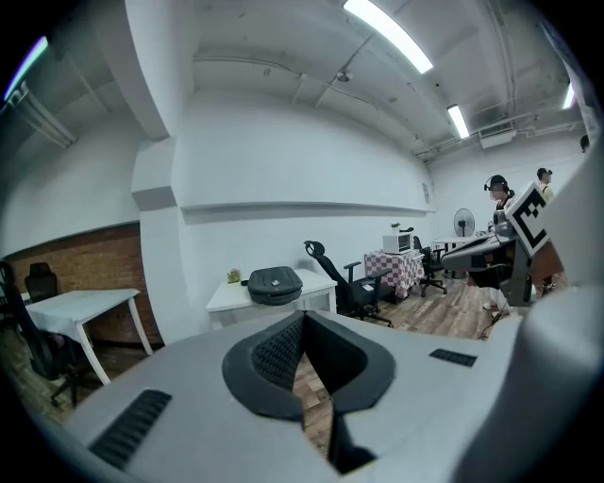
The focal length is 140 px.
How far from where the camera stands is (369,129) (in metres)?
2.276

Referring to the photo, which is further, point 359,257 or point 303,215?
point 359,257

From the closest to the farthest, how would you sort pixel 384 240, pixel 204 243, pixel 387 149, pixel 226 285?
pixel 226 285 < pixel 204 243 < pixel 384 240 < pixel 387 149

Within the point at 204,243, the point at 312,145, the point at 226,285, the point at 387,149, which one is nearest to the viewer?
the point at 226,285

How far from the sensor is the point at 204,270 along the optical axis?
49.31 inches

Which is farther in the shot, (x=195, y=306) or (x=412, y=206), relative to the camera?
(x=412, y=206)

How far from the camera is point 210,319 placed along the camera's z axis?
2.143 ft

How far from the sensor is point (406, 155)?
9.447 feet

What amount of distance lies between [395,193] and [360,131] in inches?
53.06

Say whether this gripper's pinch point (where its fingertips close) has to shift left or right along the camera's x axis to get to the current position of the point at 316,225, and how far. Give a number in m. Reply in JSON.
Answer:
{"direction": "right", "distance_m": 0.147}

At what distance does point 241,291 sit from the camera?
0.883 m

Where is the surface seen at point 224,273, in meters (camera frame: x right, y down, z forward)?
(-0.824, 0.342, 1.334)

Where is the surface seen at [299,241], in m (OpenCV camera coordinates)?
(-0.058, 0.014, 1.701)

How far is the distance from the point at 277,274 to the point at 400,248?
5.436 feet

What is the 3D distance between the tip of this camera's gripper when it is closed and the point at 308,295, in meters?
0.797

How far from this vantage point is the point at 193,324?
101.1 centimetres

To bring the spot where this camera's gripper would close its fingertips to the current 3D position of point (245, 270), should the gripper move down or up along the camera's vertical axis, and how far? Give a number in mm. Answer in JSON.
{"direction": "down", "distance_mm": 269}

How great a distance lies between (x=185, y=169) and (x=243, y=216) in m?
0.774

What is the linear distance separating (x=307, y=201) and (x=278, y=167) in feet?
1.640

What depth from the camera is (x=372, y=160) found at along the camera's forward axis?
2185 mm

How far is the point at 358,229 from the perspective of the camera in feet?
6.932

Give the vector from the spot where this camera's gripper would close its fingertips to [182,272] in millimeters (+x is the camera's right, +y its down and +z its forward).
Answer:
(-1080, 232, 908)

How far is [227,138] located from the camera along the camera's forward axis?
124.2 cm

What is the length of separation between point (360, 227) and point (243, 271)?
1.741 meters

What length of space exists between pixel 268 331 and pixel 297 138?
2.041 metres

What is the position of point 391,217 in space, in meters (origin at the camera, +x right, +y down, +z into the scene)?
(1.690, -0.438, 2.525)

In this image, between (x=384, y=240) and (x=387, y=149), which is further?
(x=387, y=149)
